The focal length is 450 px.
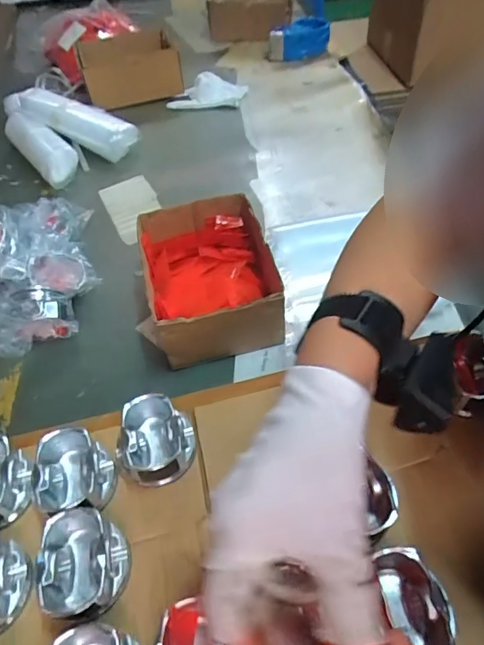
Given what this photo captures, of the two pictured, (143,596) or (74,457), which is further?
(74,457)

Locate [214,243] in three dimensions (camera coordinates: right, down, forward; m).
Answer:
(-0.037, -0.107, 0.613)

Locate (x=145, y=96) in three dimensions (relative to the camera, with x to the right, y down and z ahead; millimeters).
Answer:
(-222, -519, 1037)

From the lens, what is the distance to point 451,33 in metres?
1.175

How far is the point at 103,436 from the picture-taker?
43.4 centimetres

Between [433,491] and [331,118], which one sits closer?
[433,491]

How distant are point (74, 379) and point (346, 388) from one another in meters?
0.425

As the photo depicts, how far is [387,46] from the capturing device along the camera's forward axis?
1.195m

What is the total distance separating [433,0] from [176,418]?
3.989ft

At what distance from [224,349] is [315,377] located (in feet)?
0.984

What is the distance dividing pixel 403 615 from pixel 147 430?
10.03 inches

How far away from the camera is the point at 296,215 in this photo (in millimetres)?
709

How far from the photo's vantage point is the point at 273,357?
0.550 m

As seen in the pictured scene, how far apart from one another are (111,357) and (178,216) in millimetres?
210

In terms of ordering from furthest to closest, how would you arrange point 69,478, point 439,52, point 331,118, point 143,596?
point 439,52
point 331,118
point 69,478
point 143,596

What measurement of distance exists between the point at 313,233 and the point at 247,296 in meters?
0.182

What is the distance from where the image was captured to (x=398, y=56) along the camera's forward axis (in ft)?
4.005

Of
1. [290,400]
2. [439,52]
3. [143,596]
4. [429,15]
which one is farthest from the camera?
[439,52]

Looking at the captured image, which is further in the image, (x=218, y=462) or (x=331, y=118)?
(x=331, y=118)

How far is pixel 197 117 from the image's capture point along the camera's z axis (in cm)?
93.0

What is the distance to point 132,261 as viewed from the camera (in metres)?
0.694

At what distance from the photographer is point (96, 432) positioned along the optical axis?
0.432 meters

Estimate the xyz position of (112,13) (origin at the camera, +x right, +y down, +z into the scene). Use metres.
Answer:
(-0.294, -0.702, 1.024)
